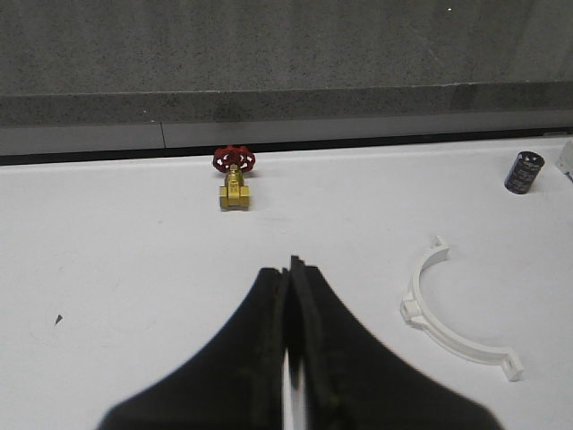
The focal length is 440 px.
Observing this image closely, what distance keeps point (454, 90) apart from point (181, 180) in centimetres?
35.8

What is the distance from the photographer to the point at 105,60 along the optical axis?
1.830 ft

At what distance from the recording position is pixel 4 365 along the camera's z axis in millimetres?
365

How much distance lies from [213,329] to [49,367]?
13.5cm

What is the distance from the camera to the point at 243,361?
0.244 feet

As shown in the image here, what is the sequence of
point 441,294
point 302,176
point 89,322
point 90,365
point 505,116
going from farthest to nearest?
1. point 505,116
2. point 302,176
3. point 441,294
4. point 89,322
5. point 90,365

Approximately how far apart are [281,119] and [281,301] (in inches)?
18.43

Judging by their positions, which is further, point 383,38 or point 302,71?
point 383,38

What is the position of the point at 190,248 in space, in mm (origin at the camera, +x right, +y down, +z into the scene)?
(-103, 57, 465)

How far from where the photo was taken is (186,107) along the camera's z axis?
1.719 feet

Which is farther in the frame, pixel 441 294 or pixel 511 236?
pixel 511 236

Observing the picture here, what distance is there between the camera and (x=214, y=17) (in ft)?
1.95

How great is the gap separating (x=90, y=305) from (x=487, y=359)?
357mm

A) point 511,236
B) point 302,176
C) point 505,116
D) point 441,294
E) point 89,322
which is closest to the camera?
point 89,322

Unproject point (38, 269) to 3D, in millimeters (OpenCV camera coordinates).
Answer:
(-245, 73, 437)

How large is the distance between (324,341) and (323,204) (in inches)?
17.45

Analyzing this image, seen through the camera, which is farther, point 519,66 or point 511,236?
point 519,66

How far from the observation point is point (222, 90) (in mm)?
518

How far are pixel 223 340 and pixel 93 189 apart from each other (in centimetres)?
49.4

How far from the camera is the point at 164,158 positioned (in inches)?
22.59

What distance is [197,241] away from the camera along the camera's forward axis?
1.551 ft

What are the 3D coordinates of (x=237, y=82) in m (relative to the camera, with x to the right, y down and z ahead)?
(-0.060, -0.136, 0.533)

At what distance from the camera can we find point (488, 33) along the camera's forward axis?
66.7cm
